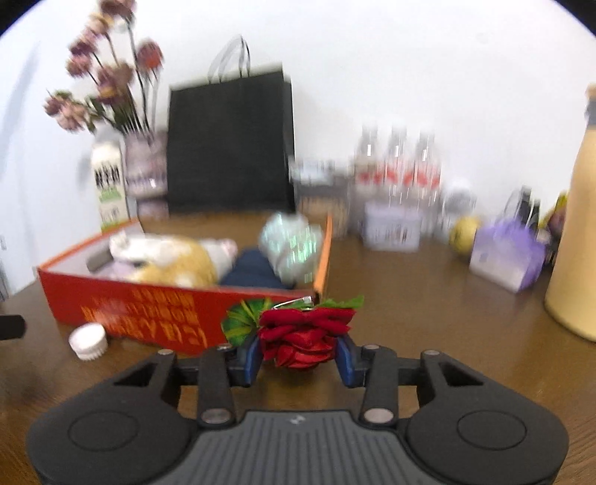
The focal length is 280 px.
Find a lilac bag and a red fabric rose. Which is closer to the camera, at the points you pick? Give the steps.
Lilac bag: at (507, 254), depth ≈ 31.4 cm
Red fabric rose: at (294, 337), depth ≈ 12.4 cm
Depths: 12.4 < 31.4
Closer to the camera: red fabric rose
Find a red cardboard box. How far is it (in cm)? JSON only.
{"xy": [177, 319], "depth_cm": 19.6}
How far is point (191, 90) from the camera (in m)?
0.432
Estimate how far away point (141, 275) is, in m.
0.217
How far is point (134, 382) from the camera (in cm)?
7.0
